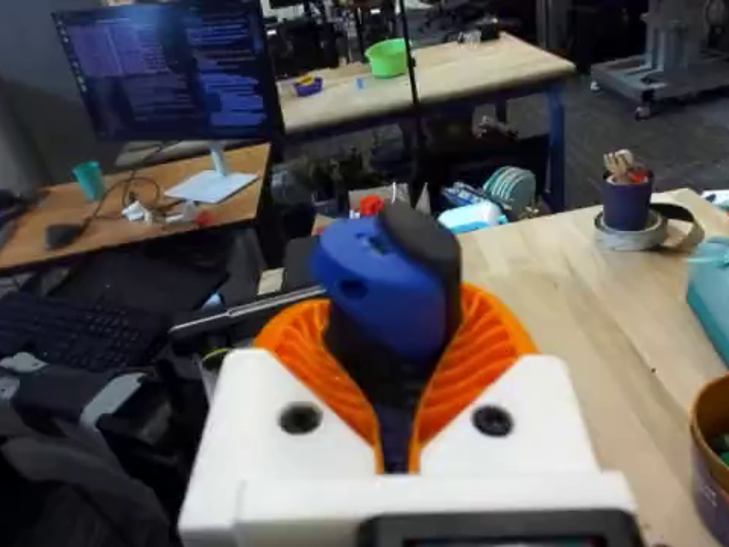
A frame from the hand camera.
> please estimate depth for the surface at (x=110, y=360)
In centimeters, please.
About 81.3 centimeters.
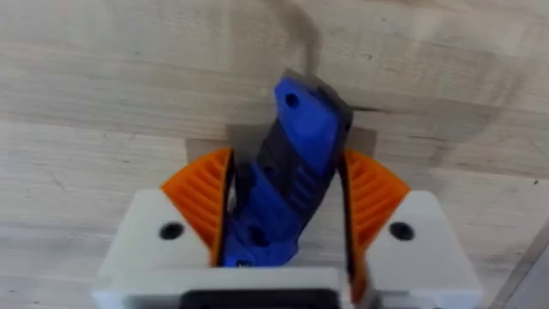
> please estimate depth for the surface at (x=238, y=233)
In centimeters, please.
About 19.3 centimeters.
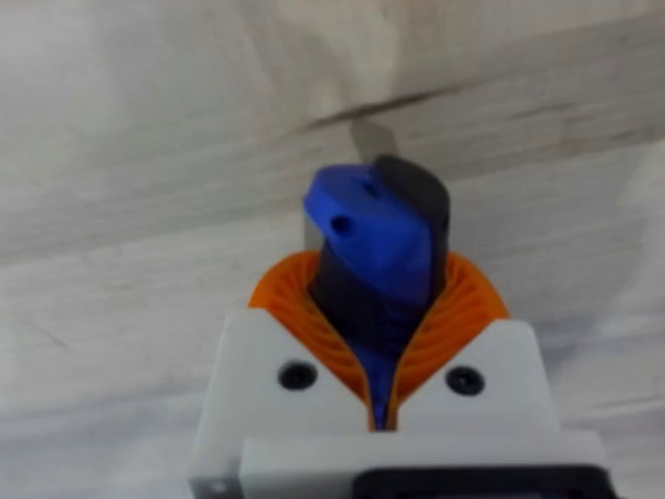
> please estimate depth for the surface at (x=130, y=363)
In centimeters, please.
About 27.4 centimeters.
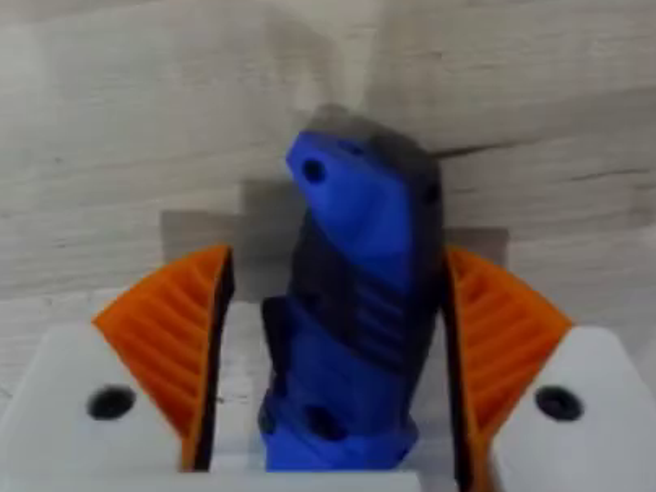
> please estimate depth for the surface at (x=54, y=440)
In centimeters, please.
About 10.3 centimeters.
